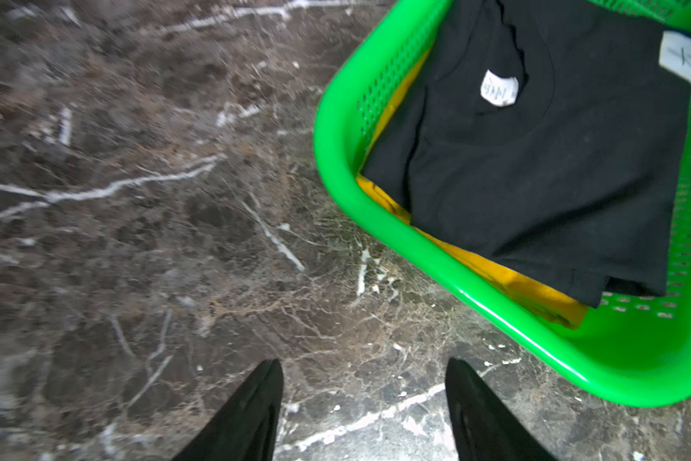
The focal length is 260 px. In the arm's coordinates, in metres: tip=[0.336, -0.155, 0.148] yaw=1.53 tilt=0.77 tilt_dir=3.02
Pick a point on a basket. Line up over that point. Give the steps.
Basket: pixel (648, 349)
Going straight down, the gripper lands at: (352, 337)
Offset right in the image ≈ 0.175 m
Offset up in the image ≈ -0.001 m
Image right, in the arm's axes = (cos(yaw), sin(yaw)) = (cos(1.53), sin(1.53)) = (0.041, 0.999)
Image up, in the arm's axes = (-sin(yaw), cos(yaw)) = (-0.999, 0.041)
Move = offset right × image right + offset up × image up = 0.175 × (0.041, 0.999) + (-0.001) × (-0.999, 0.041) = (0.008, 0.175) m
Target = tip + move = (0.336, -0.155) + (0.008, 0.175) = (0.344, 0.020) m
Distance to move = √(0.008² + 0.175²) = 0.175 m
Lined up to begin with (within 0.02 m)? 0.175 ≥ 0.02, so no
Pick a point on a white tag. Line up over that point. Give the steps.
White tag: pixel (499, 90)
Going straight down, the gripper lands at: (352, 337)
Offset right in the image ≈ 0.116 m
Offset up in the image ≈ 0.182 m
Image right, in the arm's axes = (cos(yaw), sin(yaw)) = (cos(1.53), sin(1.53)) = (0.041, 0.999)
Image up, in the arm's axes = (-sin(yaw), cos(yaw)) = (-0.999, 0.041)
Move = offset right × image right + offset up × image up = 0.116 × (0.041, 0.999) + 0.182 × (-0.999, 0.041) = (-0.177, 0.123) m
Target = tip + move = (0.336, -0.155) + (-0.177, 0.123) = (0.159, -0.032) m
Distance to move = √((-0.177)² + 0.123²) = 0.216 m
Lined up to begin with (within 0.02 m)? 0.216 ≥ 0.02, so no
